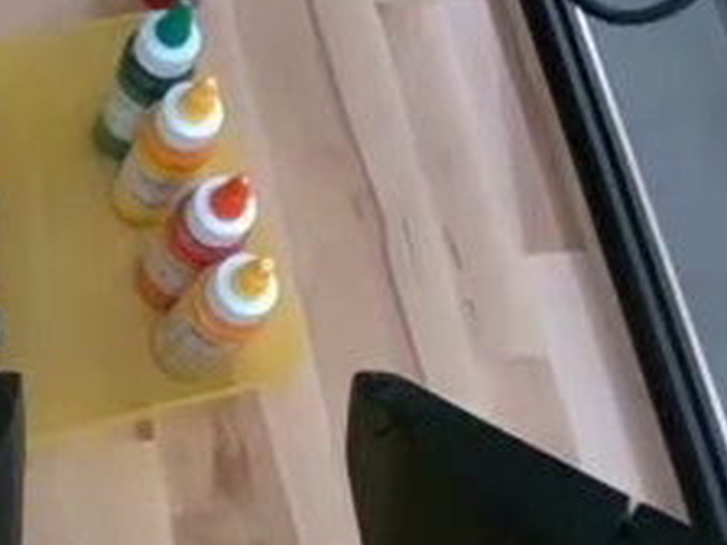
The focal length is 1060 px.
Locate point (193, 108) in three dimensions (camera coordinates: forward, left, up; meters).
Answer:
(0.446, 0.072, 0.070)

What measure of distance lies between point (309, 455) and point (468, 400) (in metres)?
0.094

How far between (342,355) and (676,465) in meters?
0.188

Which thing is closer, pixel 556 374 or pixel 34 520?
pixel 34 520

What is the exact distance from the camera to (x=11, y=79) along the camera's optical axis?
1.721 feet

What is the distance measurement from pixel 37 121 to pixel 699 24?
170.9 centimetres

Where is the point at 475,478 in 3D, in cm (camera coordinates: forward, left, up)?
(8.9, -0.8, -1.6)

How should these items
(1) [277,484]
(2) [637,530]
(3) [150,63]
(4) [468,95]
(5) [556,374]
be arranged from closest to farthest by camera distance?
(2) [637,530]
(3) [150,63]
(1) [277,484]
(5) [556,374]
(4) [468,95]

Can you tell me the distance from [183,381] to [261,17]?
22.1cm

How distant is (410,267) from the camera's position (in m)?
0.584

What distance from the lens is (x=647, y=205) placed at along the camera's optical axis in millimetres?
645

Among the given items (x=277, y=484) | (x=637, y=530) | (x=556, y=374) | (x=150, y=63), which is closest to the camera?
(x=637, y=530)

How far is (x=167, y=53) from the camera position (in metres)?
0.456

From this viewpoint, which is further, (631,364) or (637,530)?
(631,364)

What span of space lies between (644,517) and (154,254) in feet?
1.390

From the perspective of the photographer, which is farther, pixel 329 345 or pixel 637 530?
pixel 329 345

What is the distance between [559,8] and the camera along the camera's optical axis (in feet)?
2.195

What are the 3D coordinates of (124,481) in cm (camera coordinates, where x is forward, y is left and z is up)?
(48.3, 11.0, -9.8)

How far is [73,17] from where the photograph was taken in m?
0.554

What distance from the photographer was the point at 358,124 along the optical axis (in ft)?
1.975

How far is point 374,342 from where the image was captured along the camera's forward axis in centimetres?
56.0

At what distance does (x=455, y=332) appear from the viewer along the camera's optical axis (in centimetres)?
58.2

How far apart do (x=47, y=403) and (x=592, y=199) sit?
33.4cm
